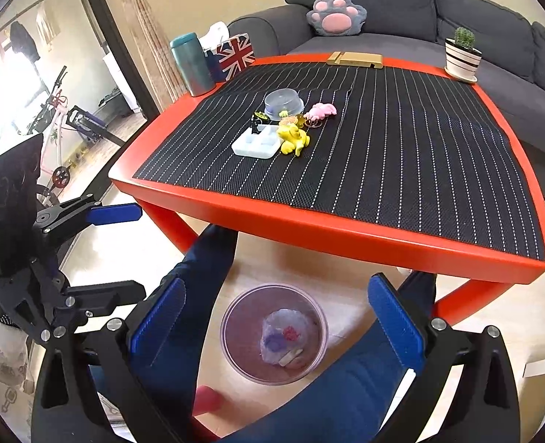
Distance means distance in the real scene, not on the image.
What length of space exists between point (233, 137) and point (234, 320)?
1.185 feet

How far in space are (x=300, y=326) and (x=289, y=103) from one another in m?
0.506

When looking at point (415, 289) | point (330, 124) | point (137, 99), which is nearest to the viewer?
point (330, 124)

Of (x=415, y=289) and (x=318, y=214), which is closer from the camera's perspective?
(x=318, y=214)

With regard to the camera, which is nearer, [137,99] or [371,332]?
[371,332]

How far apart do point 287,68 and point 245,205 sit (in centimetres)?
40.3

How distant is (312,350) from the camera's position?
47.8 cm

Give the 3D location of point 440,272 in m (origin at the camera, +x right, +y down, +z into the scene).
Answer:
(0.159, 0.050, 0.168)

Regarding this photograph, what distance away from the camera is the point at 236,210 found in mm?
226

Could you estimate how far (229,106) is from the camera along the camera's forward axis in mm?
370

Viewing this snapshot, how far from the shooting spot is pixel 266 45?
60.6cm

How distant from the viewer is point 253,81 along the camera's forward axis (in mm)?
430

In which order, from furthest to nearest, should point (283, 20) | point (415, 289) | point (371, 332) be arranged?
point (283, 20) > point (415, 289) > point (371, 332)

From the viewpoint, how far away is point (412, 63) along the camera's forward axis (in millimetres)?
374

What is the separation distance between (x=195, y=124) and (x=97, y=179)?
1.280 metres

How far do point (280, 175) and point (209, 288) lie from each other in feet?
1.098

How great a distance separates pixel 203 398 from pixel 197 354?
0.251 meters

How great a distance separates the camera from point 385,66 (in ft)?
1.220

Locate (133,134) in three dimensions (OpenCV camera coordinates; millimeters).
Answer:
(-995, -614, 1311)

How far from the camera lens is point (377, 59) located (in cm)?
36.9

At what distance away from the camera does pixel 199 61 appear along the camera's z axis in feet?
1.294

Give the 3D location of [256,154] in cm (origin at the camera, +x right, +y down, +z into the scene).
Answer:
(-1.9, -7.8, 25.7)

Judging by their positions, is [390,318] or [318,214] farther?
[318,214]
